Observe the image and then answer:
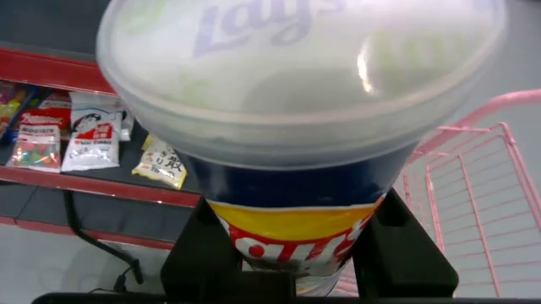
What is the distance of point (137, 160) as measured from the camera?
0.735m

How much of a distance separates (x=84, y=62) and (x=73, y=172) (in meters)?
0.495

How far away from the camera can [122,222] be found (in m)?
1.061

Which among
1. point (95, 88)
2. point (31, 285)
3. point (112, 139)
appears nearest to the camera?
point (95, 88)

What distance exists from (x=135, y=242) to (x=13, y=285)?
0.429 meters

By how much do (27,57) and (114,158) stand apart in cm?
42.2

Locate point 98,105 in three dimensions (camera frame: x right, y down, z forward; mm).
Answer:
(-460, -131, 746)

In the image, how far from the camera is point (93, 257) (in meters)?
1.056

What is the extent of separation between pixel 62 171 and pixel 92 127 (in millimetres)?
133

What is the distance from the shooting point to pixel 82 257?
1.055 m

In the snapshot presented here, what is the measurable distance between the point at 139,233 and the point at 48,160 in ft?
1.496

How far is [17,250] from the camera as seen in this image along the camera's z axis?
3.444 feet

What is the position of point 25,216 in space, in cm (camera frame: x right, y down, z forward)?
(-91.1, 23.8, 104.0)

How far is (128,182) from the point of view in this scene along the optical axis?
0.708 meters

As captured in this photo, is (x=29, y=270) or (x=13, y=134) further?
(x=29, y=270)

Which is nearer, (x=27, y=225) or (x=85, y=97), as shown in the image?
(x=85, y=97)

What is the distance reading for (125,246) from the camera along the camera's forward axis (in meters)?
1.067

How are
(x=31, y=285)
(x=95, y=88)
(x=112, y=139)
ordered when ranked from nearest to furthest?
1. (x=95, y=88)
2. (x=112, y=139)
3. (x=31, y=285)

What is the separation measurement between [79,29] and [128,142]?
44.0cm

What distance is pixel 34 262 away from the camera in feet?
3.407

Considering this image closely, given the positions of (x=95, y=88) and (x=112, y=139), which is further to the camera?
(x=112, y=139)

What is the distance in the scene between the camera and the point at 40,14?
0.371 meters

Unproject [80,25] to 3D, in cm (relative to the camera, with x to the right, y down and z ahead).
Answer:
(-24.8, -16.9, 36.4)
